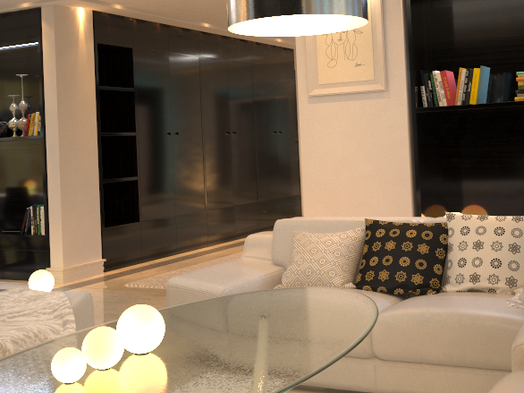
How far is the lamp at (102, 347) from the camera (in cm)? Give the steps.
Opposite edges: (102, 326), (102, 369)
Actual size ≈ 12.3 cm
Size in the image = 369 − 326 = 43 px
Focal length ≈ 790 px
Depth = focal length × actual size / size in the image = 790 × 12.3 / 43 = 226.0 cm
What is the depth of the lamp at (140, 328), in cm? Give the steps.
Opposite edges: (140, 304), (140, 354)
Actual size ≈ 14.9 cm
Size in the image = 354 − 304 = 50 px
Depth = focal length × actual size / size in the image = 790 × 14.9 / 50 = 235.4 cm
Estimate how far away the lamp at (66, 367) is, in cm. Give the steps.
Opposite edges: (68, 347), (68, 383)
Actual size ≈ 9.7 cm
Size in the image = 383 − 347 = 36 px
Depth = focal length × actual size / size in the image = 790 × 9.7 / 36 = 212.9 cm
